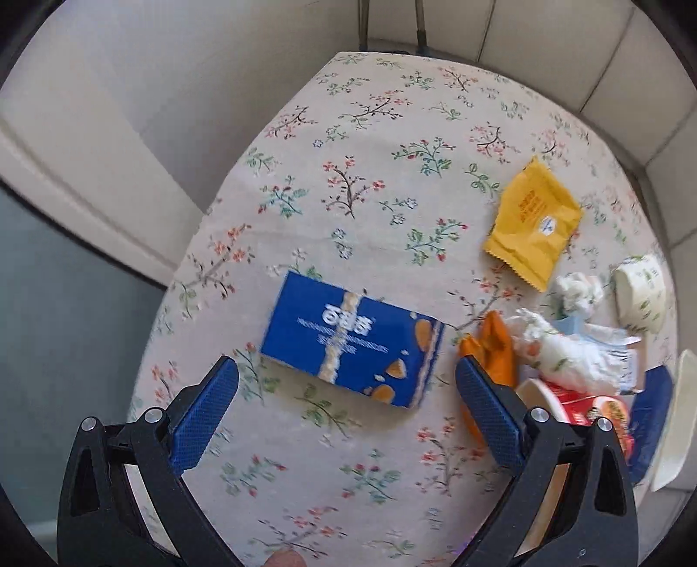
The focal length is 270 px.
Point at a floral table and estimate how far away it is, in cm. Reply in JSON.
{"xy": [370, 144], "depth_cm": 21.3}
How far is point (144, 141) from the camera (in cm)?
21.0
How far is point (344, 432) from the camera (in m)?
0.15
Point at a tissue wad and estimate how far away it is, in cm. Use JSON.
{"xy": [562, 349], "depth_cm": 10.8}
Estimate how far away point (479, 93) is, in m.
0.23
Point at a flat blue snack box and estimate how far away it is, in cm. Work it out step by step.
Pixel: (351, 339)
Opposite edges: (271, 315), (431, 368)
Apparent size = sqrt((431 - 271)^2 + (368 - 315)^2) = 169 px
True size ≈ 10.1 cm
Depth = focal length * true size / apparent size = 270 * 10.1 / 169 = 16.1 cm
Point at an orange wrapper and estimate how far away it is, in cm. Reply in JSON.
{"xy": [492, 345], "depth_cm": 15.0}
